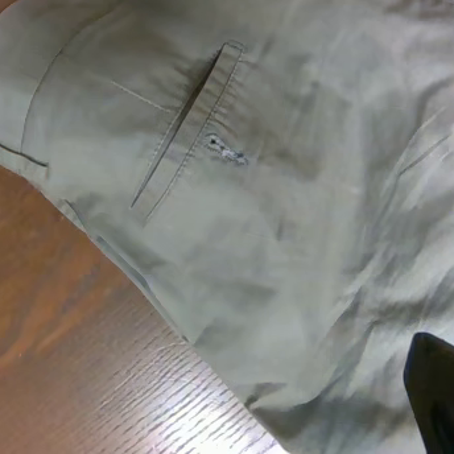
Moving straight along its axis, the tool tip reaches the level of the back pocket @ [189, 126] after 142 millimeters.
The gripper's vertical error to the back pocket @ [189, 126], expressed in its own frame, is 22 millimeters up.
